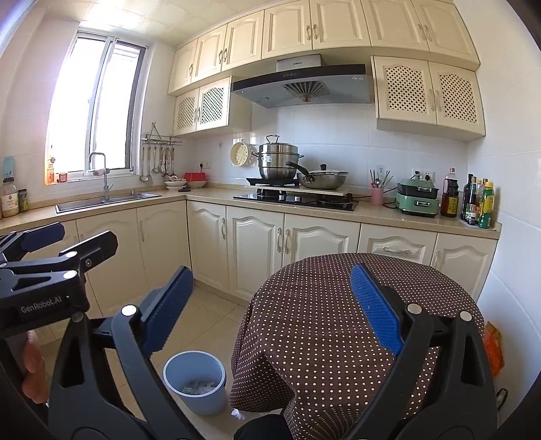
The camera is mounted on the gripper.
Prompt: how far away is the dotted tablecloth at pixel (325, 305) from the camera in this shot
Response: about 402 mm

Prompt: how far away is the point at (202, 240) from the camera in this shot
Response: about 1485 mm

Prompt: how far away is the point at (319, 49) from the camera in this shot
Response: about 1001 mm

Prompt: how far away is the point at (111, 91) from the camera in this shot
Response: about 1284 mm

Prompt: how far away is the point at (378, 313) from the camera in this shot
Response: about 76 mm

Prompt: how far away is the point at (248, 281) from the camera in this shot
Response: about 1331 mm

